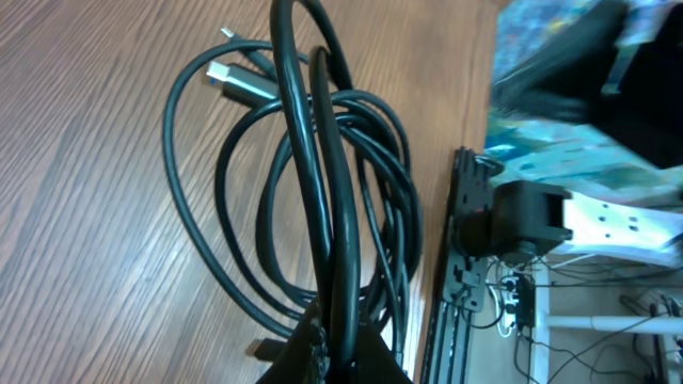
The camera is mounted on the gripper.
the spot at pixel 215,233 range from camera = 39.9 cm
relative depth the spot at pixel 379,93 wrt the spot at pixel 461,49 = -11.2 cm
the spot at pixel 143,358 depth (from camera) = 34.0 cm
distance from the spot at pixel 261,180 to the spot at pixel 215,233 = 8.6 cm
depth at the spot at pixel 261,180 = 43.8 cm
